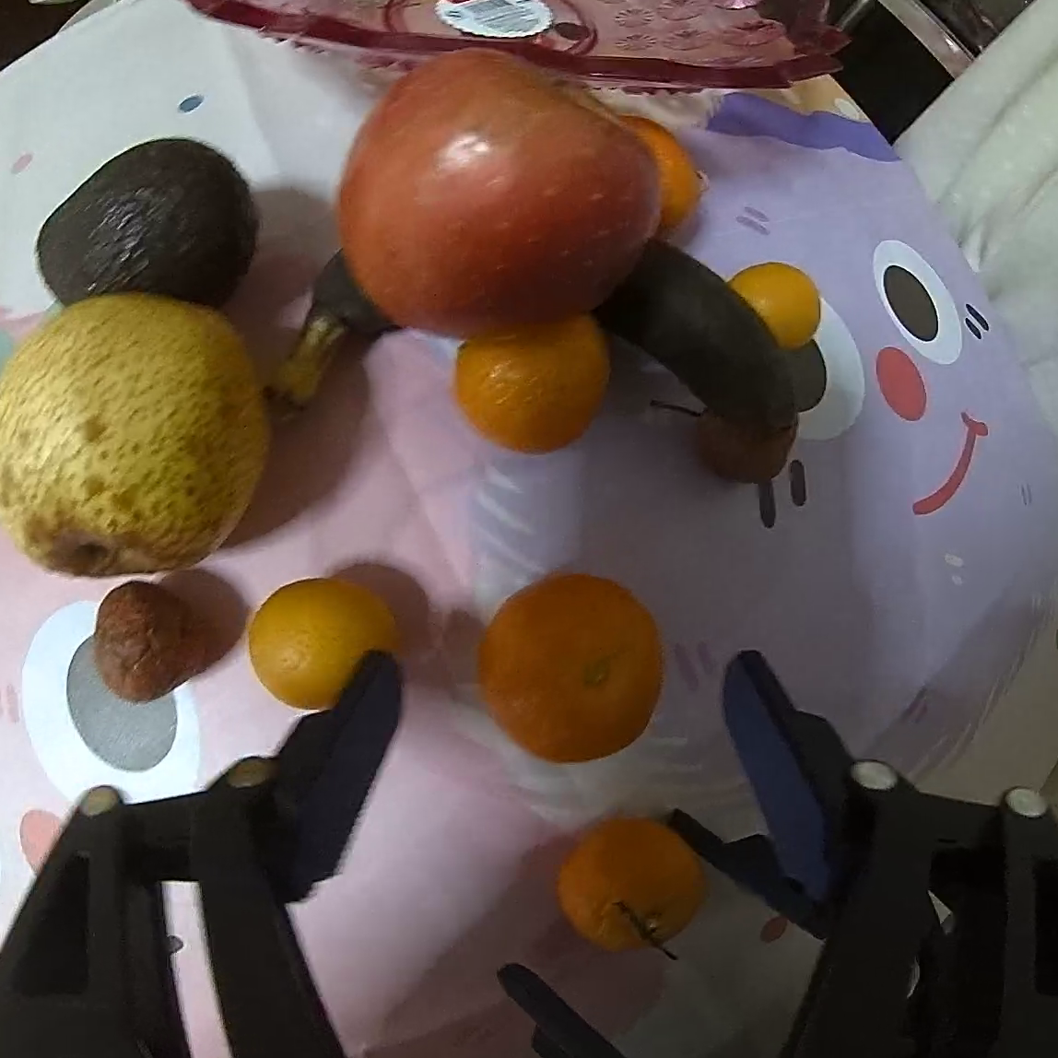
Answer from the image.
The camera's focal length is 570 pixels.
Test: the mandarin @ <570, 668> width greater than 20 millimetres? yes
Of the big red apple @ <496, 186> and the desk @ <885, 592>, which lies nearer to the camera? That would be the big red apple.
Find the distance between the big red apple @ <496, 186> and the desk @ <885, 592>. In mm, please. 191 millimetres
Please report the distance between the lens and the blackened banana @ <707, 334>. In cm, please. Looks like 13.6 centimetres.
